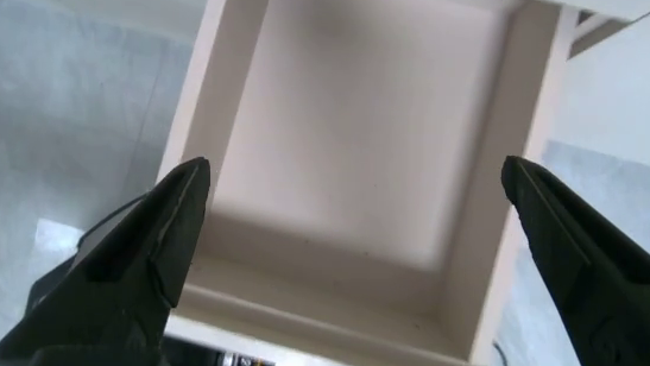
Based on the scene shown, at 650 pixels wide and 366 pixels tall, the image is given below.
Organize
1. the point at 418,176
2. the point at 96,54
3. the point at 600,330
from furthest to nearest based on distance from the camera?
the point at 96,54, the point at 418,176, the point at 600,330

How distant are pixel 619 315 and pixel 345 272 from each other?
0.44 m

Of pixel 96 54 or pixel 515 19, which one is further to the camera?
pixel 96 54

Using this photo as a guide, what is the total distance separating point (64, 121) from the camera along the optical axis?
91.2 centimetres

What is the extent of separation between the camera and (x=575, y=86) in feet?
1.61

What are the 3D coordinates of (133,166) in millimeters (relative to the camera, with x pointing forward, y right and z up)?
(910, -445, 38)

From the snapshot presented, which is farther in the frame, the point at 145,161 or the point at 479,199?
the point at 145,161

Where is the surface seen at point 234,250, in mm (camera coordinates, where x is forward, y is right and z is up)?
(508, -117, -87)

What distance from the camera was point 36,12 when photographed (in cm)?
91.1

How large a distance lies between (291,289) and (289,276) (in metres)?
0.04

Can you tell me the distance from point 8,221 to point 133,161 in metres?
0.33

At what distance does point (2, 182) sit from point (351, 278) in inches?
35.57

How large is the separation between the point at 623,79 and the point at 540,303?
23.95 inches

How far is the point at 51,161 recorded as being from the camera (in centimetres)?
91.5

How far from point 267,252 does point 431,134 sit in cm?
26.1

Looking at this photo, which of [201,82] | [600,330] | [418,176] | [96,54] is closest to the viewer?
[600,330]

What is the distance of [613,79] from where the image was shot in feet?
1.44

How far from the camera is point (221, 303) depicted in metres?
0.37

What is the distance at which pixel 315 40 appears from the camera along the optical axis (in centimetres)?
51.0

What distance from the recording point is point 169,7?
1.905 ft

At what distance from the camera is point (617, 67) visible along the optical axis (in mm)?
409

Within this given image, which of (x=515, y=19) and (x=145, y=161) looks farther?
(x=145, y=161)

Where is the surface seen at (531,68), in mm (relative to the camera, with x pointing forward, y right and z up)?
(401, 216, 120)
